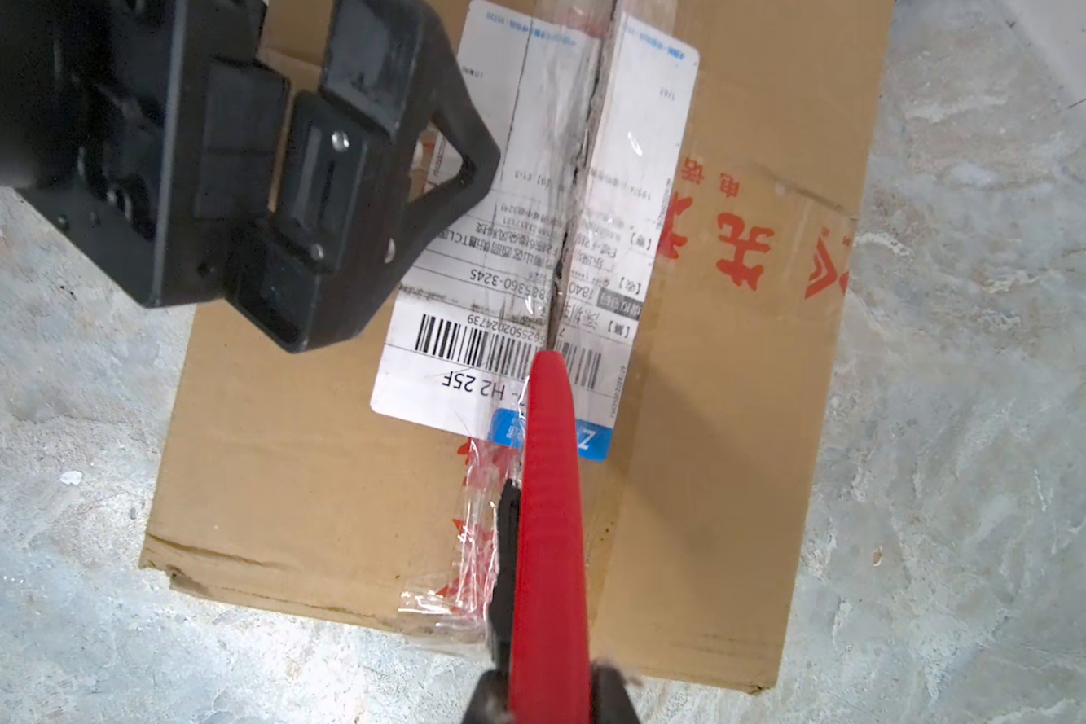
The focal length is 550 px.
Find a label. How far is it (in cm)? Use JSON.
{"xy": [471, 309], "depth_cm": 16.9}
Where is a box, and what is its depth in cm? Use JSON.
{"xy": [308, 492], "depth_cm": 16.1}
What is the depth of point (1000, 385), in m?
0.36
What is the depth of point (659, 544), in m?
0.18
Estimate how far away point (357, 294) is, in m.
0.12
